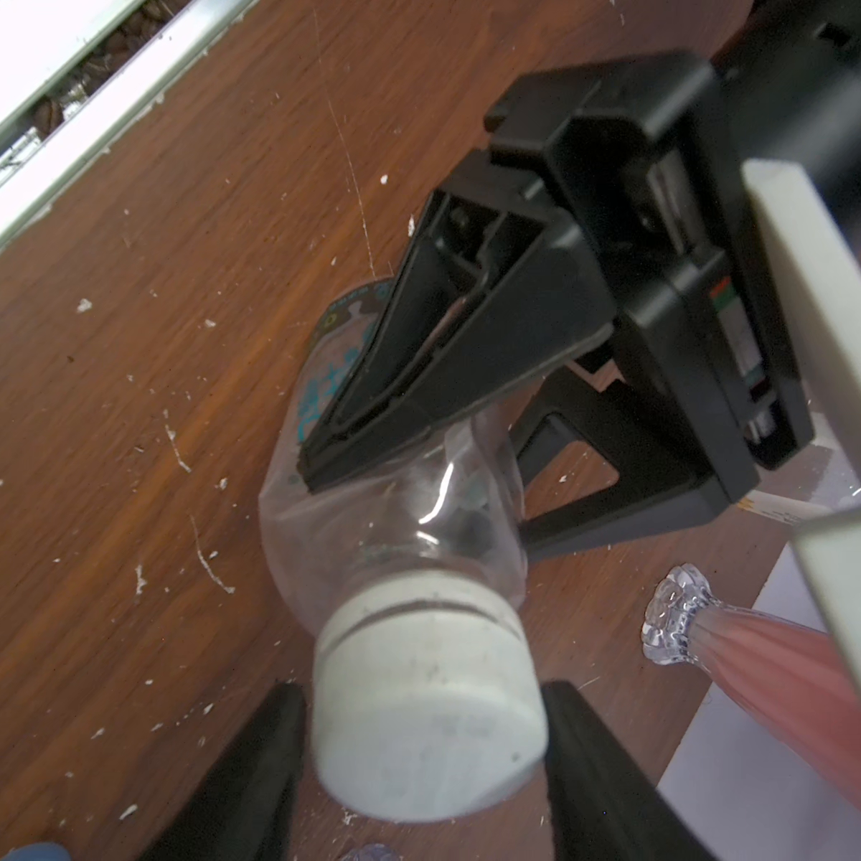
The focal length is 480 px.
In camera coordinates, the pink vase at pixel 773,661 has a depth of 0.36 meters.
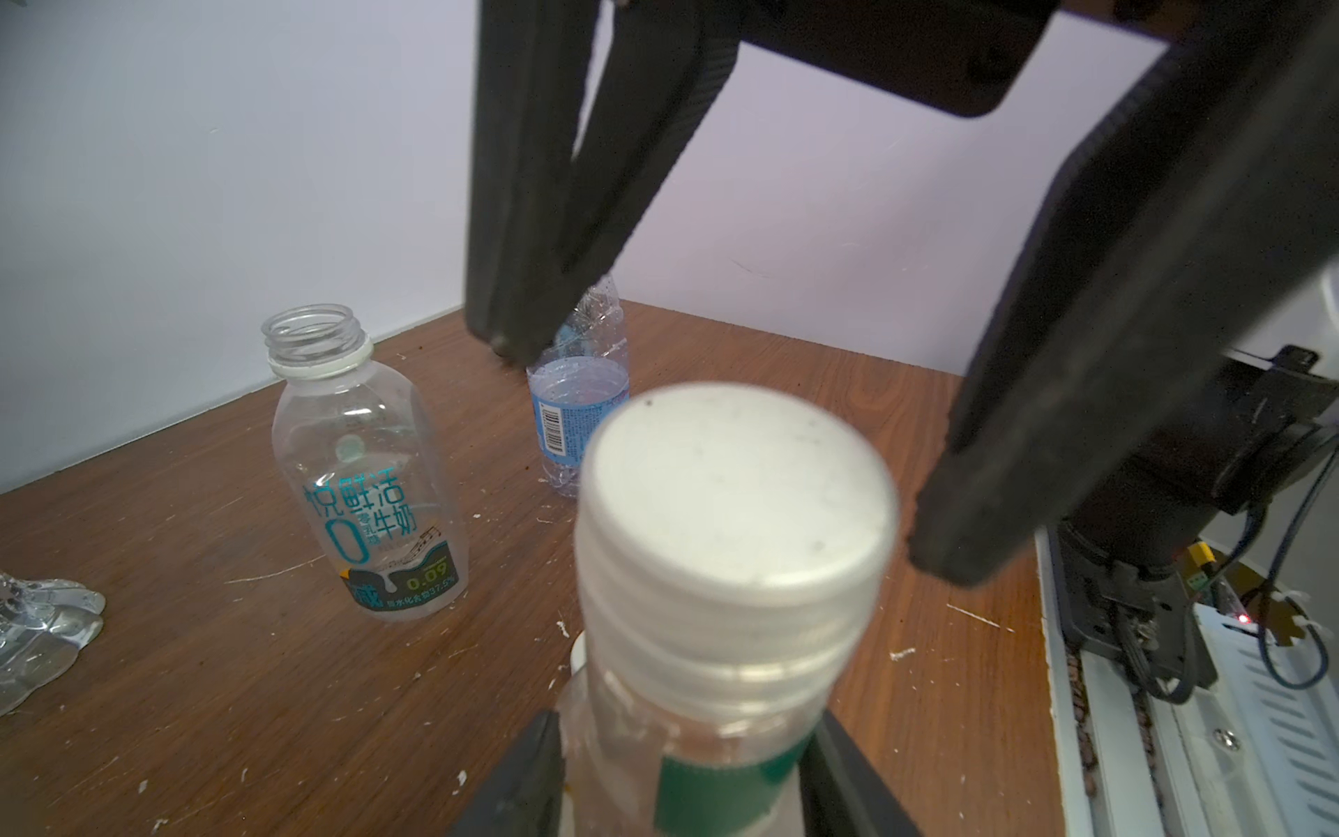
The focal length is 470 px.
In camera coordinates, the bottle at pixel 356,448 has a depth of 0.22 meters.
